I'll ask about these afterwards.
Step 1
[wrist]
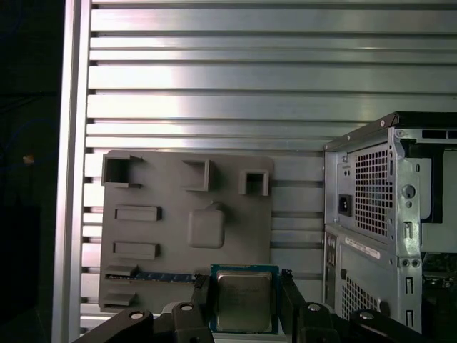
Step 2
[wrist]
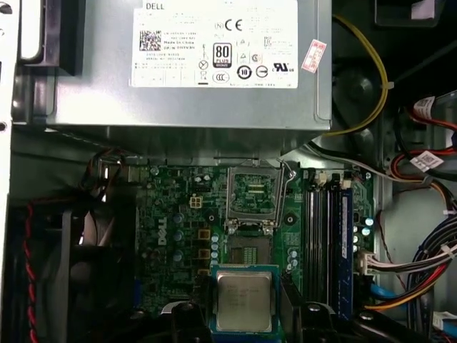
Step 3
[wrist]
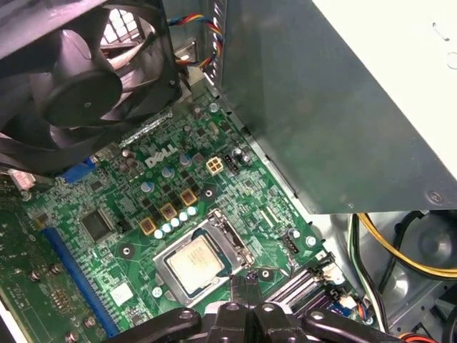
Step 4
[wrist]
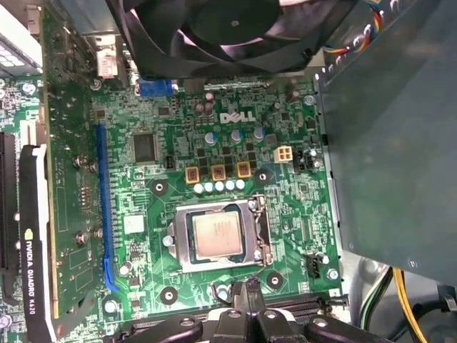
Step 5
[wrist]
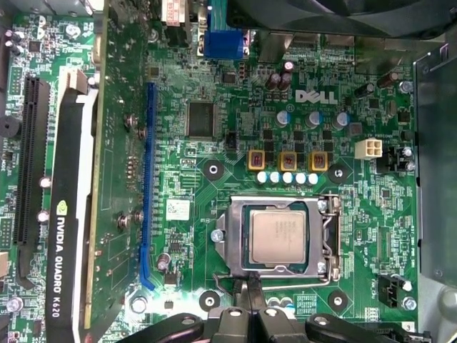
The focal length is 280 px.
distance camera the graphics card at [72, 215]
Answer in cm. 9.0 centimeters
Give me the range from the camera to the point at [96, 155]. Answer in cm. 9.2 centimeters
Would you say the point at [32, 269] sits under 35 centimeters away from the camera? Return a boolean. true
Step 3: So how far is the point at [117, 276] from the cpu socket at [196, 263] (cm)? 6.0 centimeters
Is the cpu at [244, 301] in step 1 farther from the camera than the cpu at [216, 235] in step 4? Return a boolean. false
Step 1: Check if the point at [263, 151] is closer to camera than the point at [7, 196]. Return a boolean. true
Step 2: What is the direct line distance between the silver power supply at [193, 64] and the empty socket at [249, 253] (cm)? 19.0 centimeters
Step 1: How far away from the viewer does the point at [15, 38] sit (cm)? 126.4 centimeters
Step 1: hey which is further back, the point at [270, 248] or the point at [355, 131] the point at [270, 248]
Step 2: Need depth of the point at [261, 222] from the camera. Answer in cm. 26.4 centimeters
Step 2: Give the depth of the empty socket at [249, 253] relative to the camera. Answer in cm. 26.9 centimeters
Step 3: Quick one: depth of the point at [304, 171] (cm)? 19.0 centimeters
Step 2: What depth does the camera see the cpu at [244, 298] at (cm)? 14.6 centimeters
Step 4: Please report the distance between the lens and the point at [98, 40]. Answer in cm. 17.5 centimeters
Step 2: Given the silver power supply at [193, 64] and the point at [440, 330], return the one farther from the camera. the point at [440, 330]
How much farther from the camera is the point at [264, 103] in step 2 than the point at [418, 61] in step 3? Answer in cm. 3.9 centimeters
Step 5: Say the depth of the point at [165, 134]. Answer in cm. 16.6 centimeters
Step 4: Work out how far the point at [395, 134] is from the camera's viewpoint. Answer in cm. 15.0 centimeters
